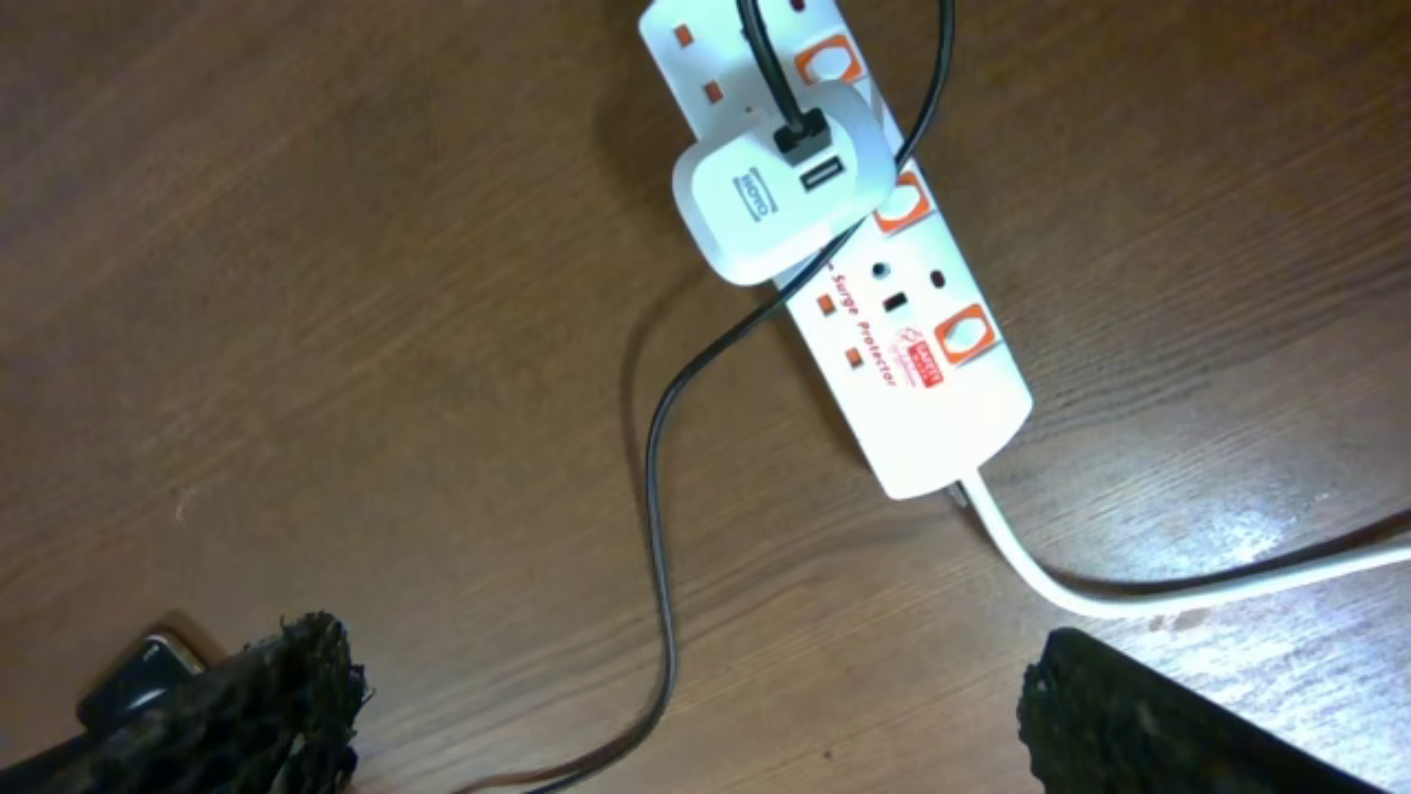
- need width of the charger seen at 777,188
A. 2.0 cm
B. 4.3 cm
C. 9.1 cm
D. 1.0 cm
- B.
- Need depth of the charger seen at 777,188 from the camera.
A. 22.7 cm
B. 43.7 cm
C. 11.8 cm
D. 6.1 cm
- A.
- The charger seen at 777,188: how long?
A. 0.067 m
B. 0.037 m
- A.
